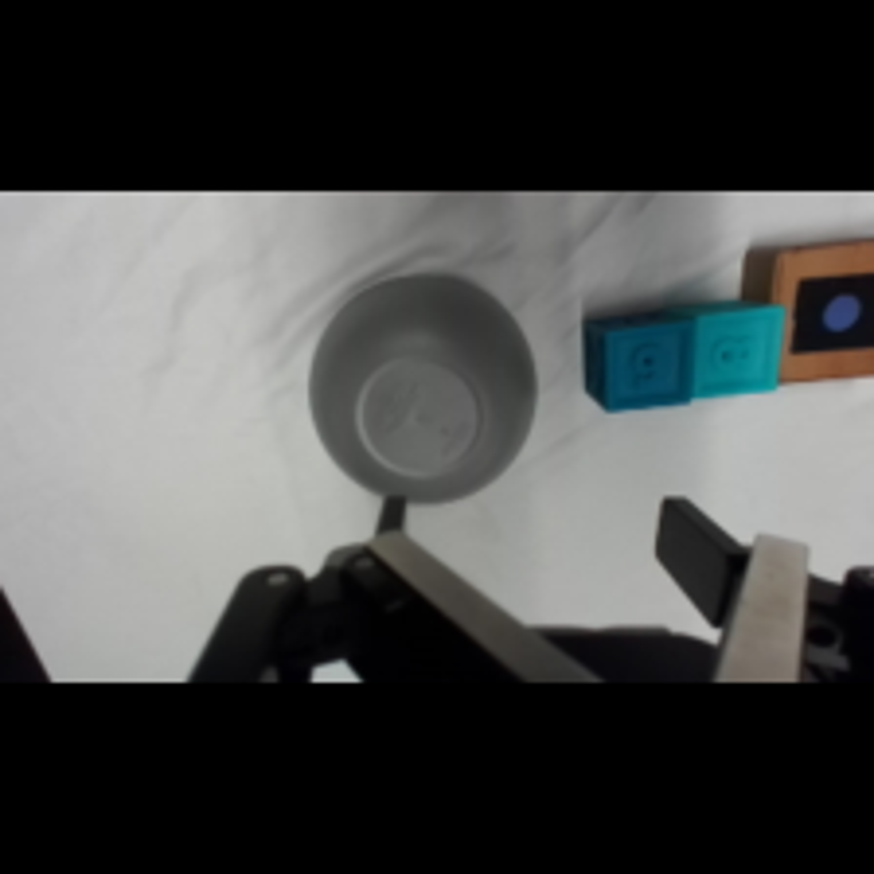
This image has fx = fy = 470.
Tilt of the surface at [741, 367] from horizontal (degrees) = 4
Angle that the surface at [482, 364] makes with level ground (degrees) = 44
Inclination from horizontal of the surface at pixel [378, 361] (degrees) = 26
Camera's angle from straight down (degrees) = 19
